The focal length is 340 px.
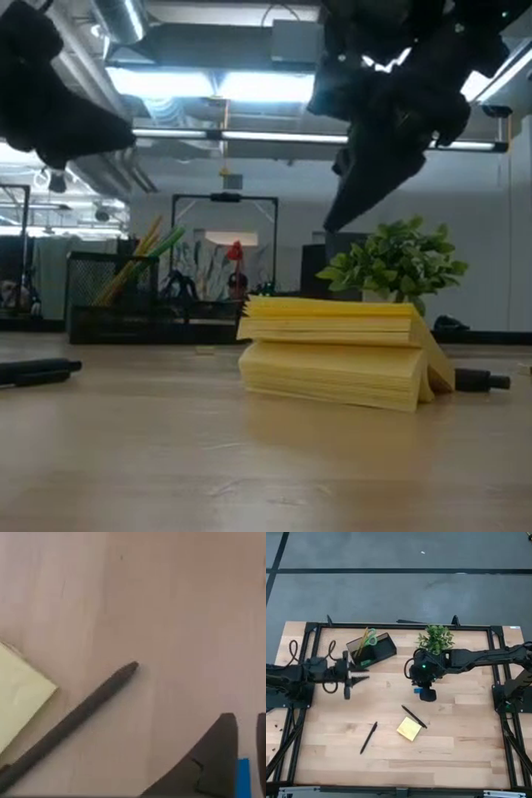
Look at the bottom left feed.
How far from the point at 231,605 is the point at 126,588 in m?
0.07

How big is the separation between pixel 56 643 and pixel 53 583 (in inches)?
1.79

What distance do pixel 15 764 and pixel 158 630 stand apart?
0.12m

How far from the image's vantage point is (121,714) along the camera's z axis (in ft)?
0.73

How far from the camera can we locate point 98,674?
23.5 centimetres

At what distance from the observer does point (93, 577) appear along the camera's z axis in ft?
0.83

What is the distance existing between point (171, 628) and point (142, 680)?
41 mm

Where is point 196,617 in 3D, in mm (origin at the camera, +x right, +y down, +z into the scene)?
(43, -32, 229)

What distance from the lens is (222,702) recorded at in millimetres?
210

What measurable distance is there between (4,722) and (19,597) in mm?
90

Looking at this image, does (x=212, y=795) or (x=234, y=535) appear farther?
(x=234, y=535)

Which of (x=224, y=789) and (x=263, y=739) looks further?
(x=263, y=739)

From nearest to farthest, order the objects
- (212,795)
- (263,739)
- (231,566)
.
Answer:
(212,795), (263,739), (231,566)

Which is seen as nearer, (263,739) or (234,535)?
(263,739)

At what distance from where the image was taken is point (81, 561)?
0.851 ft

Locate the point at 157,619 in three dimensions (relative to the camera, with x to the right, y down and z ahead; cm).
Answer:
(1.7, -3.1, 23.5)

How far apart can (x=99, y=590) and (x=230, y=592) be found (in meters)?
0.09

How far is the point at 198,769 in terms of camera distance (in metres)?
0.07

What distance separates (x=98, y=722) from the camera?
0.23m

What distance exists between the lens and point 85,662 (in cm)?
23.9

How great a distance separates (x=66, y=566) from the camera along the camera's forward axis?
0.26 metres

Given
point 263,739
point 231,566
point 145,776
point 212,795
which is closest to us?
point 212,795

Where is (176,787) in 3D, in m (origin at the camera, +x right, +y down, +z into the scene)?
(0.008, 0.022, 0.061)
